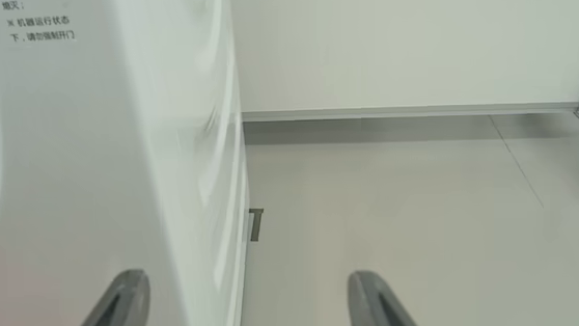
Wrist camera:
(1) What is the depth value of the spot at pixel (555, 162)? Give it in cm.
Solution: around 90.9 centimetres
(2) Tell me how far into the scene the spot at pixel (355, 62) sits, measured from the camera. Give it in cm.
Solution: around 87.6 centimetres
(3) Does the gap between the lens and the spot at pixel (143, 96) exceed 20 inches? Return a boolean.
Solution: false
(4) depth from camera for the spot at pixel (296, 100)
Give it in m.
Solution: around 0.907 metres
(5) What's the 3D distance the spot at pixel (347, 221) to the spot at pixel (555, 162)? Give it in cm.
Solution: around 38.1 centimetres
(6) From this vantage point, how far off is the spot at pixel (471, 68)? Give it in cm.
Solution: around 88.2 centimetres
